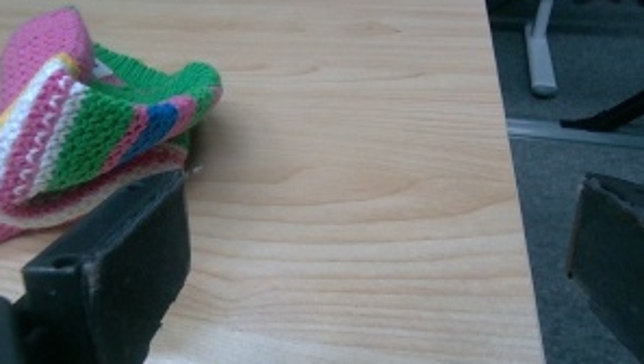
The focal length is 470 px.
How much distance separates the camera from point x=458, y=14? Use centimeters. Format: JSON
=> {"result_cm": 35.2}
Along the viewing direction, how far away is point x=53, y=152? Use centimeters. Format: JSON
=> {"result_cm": 13.9}
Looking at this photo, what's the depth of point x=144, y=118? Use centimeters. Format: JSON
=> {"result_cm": 15.2}
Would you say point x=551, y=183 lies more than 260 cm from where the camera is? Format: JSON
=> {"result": false}
